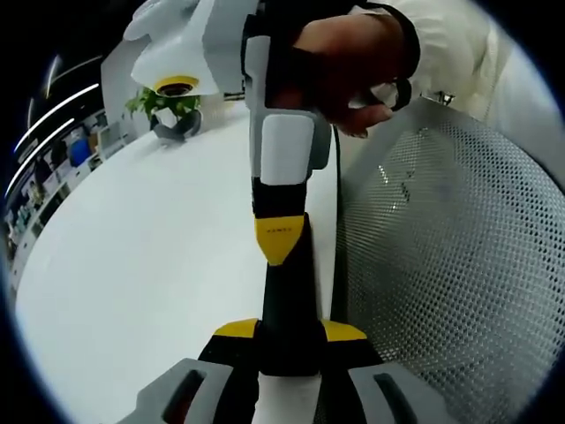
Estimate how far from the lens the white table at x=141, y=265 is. Relative to the camera, the white table at x=141, y=265 sits at a depth of 15.5 cm.
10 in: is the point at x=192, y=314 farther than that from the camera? no
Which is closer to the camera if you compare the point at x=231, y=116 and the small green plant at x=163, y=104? Measured from the camera, the closer of the point at x=231, y=116 and the small green plant at x=163, y=104 is the small green plant at x=163, y=104.
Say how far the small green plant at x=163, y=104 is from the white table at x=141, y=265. A straight line from the small green plant at x=163, y=104 to the white table at x=141, y=265 would be 58.2 cm long.
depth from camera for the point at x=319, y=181 Along the camera's viewing axis, the point at x=319, y=181 is 25.5 cm out.
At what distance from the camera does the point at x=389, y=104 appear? The range from the camera to the point at x=389, y=104 is 8.7 cm.
